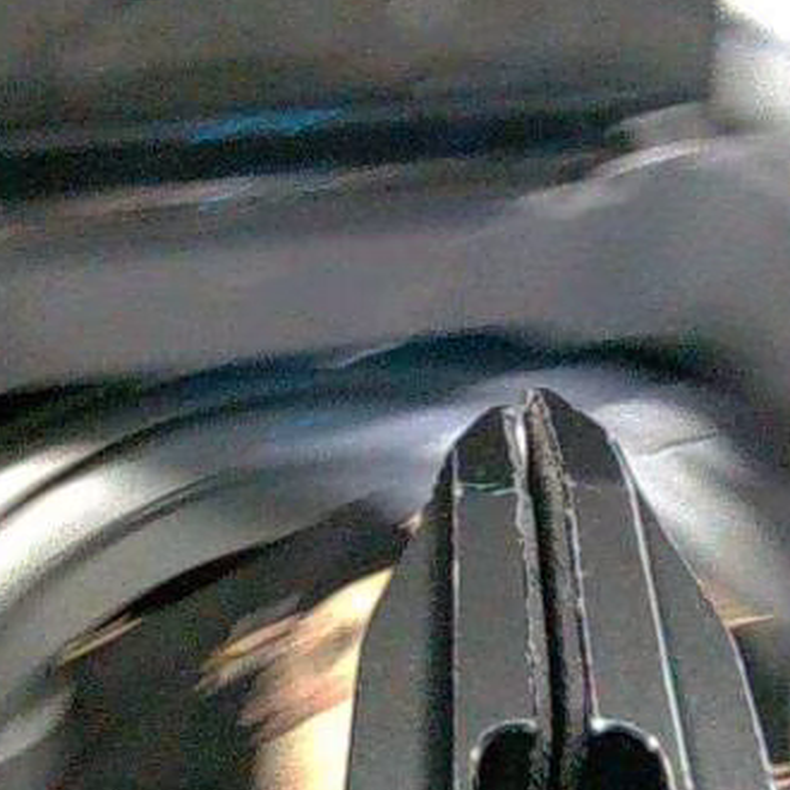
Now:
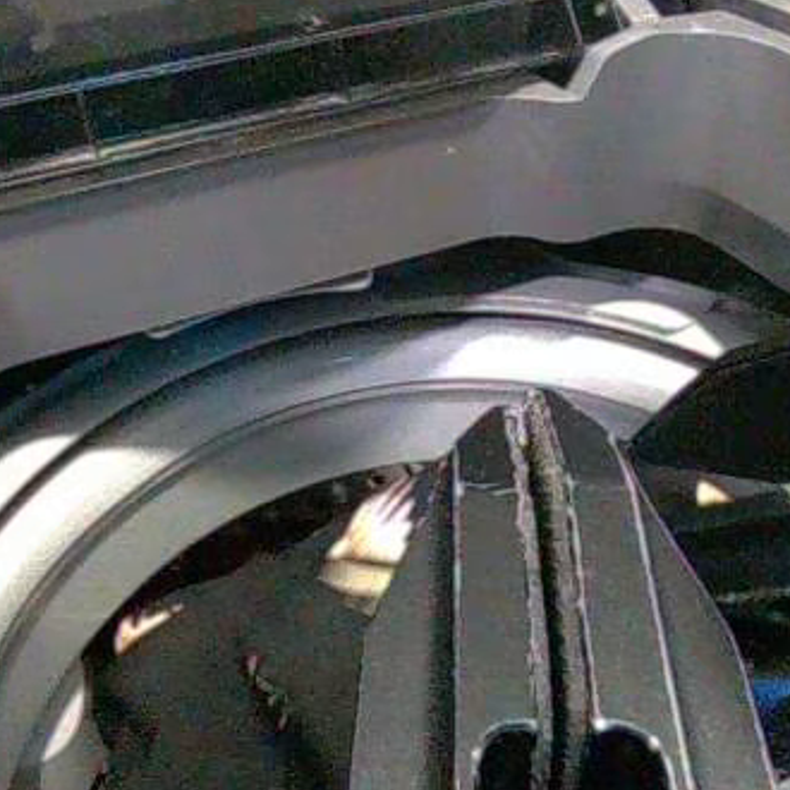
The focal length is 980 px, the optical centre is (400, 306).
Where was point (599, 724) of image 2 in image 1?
on the gripper
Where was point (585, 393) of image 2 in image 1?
hidden
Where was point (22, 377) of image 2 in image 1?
[21, 401]
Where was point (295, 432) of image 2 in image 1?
[278, 488]
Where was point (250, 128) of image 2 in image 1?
[267, 194]
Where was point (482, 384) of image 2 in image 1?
hidden
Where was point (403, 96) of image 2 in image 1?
[419, 183]
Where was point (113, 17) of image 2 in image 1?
[154, 74]
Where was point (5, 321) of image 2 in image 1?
[9, 346]
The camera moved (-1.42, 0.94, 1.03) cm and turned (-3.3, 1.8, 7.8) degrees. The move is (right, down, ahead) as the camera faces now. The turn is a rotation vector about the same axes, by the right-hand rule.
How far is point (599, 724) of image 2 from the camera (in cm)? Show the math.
In image 1: it moves with the camera, so can't triangulate
Depth ~ 6.7 cm
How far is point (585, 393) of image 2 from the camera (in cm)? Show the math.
In image 1: hidden, so can't triangulate
Depth ~ 45.3 cm
